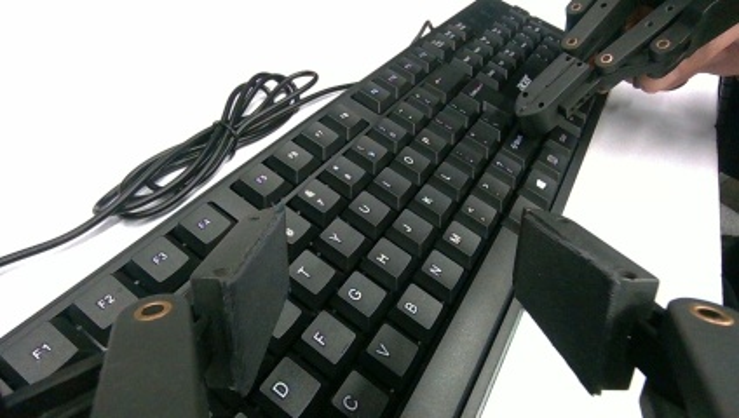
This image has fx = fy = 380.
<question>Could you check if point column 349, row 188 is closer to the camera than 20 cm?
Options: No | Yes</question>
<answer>Yes</answer>
